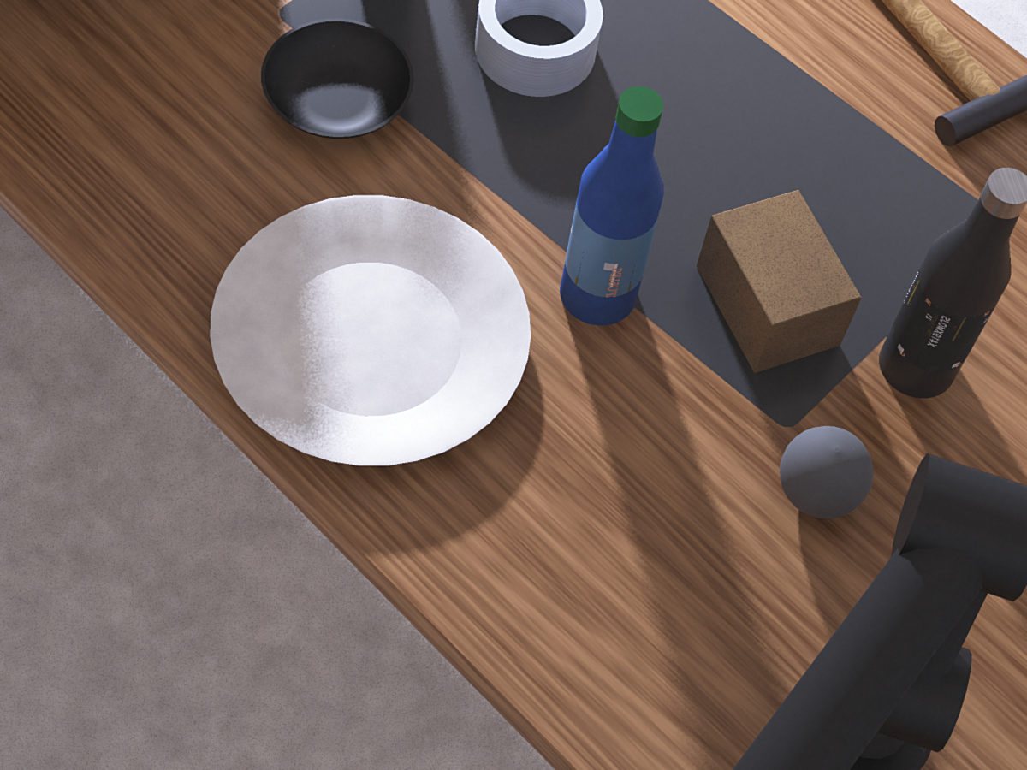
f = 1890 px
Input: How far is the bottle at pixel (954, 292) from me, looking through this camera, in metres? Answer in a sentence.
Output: Looking through the camera, the bottle at pixel (954, 292) is about 1.33 m away.
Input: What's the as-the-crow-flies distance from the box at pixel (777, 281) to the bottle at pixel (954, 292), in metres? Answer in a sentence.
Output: The actual distance between the box at pixel (777, 281) and the bottle at pixel (954, 292) is close to 0.14 m.
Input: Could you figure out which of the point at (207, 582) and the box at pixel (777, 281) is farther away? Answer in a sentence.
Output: Looking at the point at (207, 582) and the box at pixel (777, 281), the one further back is the point at (207, 582).
